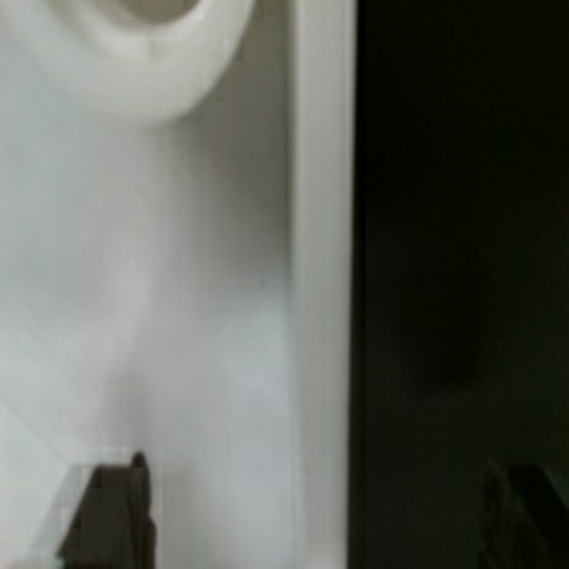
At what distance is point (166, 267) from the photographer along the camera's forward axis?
0.082m

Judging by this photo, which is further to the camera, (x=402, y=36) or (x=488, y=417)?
(x=488, y=417)

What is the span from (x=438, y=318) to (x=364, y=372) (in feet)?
0.058

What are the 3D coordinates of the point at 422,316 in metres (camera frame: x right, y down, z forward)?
(0.030, 0.005, 0.090)

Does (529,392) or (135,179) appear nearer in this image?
(135,179)

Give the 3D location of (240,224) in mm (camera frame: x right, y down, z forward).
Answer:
(-10, -6, 81)

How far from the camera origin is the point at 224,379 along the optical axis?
0.291 feet

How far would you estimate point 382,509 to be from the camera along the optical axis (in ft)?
0.334

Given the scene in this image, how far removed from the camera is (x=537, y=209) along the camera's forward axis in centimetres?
8.7

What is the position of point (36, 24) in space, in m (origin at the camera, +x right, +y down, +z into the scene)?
(-0.042, -0.024, 0.067)

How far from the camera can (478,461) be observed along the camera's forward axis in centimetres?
10.1

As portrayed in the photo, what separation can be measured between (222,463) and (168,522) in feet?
0.052

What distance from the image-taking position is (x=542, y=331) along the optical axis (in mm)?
94

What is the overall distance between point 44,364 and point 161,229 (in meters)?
0.031

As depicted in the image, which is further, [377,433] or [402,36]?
[377,433]

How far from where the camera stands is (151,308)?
8.4 cm

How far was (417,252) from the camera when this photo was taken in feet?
0.285

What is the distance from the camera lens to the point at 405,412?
0.096m

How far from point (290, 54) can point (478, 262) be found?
4.9 centimetres

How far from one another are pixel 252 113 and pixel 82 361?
4.7 cm

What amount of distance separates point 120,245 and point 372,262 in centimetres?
5.2
